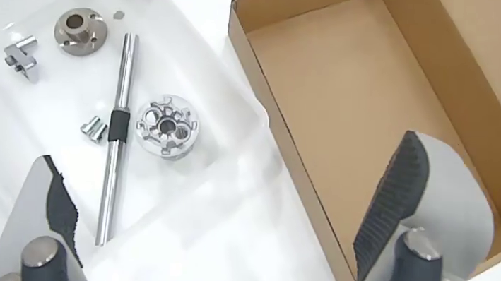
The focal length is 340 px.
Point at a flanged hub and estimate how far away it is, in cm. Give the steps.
Pixel: (79, 30)
Endpoints: (62, 49), (98, 14)
Size in pixels = sqrt((98 - 62)**2 + (49 - 14)**2) = 50 px
True size ~ 5.5 cm
Distance from the camera = focal length * true size / size in pixels = 340 * 5.5 / 50 = 37.4 cm
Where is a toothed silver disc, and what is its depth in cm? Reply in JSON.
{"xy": [164, 126], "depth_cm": 34.4}
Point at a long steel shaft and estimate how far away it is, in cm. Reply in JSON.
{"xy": [120, 130], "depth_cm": 34.0}
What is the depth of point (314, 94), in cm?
38.5
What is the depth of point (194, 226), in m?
0.335
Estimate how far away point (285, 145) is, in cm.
32.9
